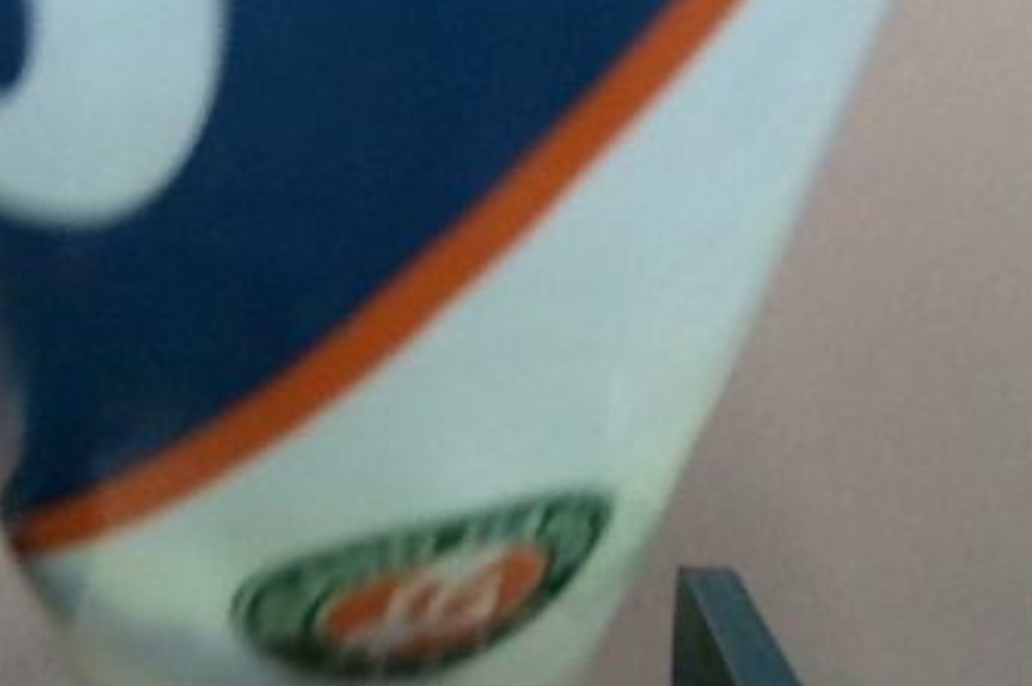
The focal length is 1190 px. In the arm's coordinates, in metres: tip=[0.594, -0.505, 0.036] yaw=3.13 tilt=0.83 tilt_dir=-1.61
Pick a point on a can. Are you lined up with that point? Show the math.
Can: at (421, 142)
Where the gripper would land, going straight down: (323, 633)
Gap right in the picture ~ 0.010 m
Gap up in the picture ~ -0.010 m (measured in the arm's xy plane; from this camera angle, the point appears above the landing spot)
Picture right, in the arm's axes = (cos(yaw), sin(yaw)) = (cos(3.13), sin(3.13)) = (-1.000, 0.012)
Picture up, in the arm's axes = (-sin(yaw), cos(yaw)) = (-0.012, -1.000)
Move = gap right * picture right + gap up * picture up = 0.010 * (-1.000, 0.012) + (-0.010) * (-0.012, -1.000) = (-0.010, 0.010) m
New position = tip + move = (0.594, -0.505) + (-0.010, 0.010) = (0.584, -0.495) m
Length of the move = sqrt((-0.010)**2 + 0.010**2) = 0.014 m
Lined up (within 0.02 m)? 0.014 < 0.02, so yes
